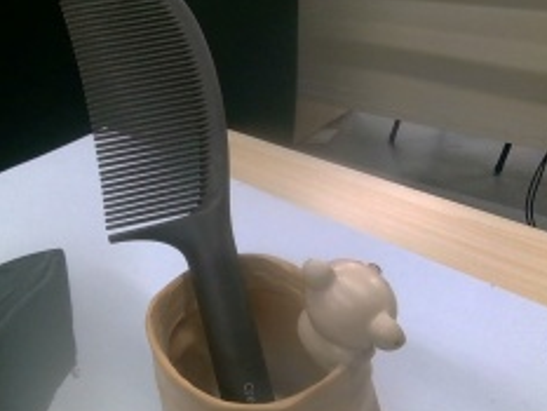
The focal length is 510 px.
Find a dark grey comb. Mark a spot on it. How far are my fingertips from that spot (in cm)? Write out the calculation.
Where the fingertips would meet: at (307, 263), depth ~ 11.2 cm
Dark grey comb: at (142, 52), depth ~ 19.4 cm
Ahead = object depth - fingertip depth = 19.4 - 11.2 = 8.2 cm
Right of the fingertips ~ -5.6 cm
Down from the fingertips ~ -7.6 cm
Straight-line distance = sqrt(ahead**2 + right**2 + down**2) = sqrt(8.2**2 + (-5.6)**2 + (-7.6)**2) = 12.5 cm
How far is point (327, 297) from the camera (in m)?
0.146
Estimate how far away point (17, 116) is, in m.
0.735
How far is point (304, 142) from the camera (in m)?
2.088
